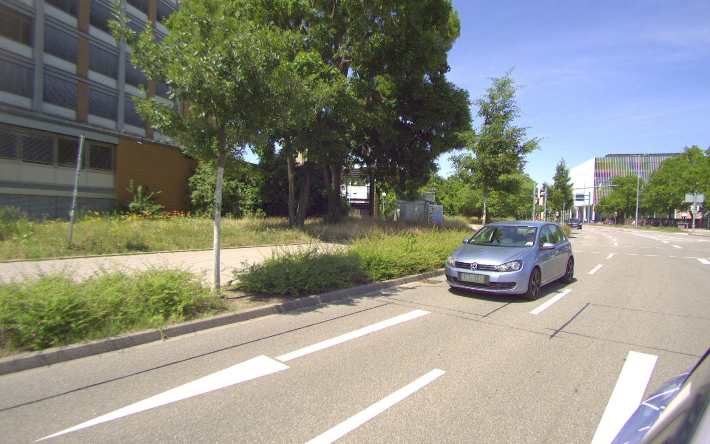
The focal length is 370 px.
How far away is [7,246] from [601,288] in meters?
13.5

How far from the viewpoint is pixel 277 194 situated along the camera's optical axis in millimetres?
29188

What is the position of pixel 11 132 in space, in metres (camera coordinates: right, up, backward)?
(-14.77, 3.69, -16.03)

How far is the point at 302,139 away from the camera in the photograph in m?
15.2

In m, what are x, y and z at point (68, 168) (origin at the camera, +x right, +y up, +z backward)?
(-14.06, 2.53, -18.32)

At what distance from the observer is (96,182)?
19601 mm

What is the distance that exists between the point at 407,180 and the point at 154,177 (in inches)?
607

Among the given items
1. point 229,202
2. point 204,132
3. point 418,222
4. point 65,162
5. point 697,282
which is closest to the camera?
point 204,132

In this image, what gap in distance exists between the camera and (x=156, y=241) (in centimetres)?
1178

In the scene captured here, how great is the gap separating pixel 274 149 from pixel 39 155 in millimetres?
10730

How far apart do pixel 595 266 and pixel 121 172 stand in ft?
74.1

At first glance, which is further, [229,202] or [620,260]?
[229,202]

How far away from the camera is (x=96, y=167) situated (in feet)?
64.0

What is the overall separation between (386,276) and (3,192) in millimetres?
17352

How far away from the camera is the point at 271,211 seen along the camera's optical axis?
30448mm

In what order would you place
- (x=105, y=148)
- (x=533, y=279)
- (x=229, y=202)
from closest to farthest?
(x=533, y=279) → (x=105, y=148) → (x=229, y=202)

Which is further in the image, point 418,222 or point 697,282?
point 418,222

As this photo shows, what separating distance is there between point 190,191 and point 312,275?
20.3 m

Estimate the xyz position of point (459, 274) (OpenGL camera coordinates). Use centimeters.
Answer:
(205, -99, -739)

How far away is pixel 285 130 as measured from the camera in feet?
19.9

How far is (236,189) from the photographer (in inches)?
1054

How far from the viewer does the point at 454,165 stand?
48.2 feet

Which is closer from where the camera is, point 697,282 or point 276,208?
point 697,282
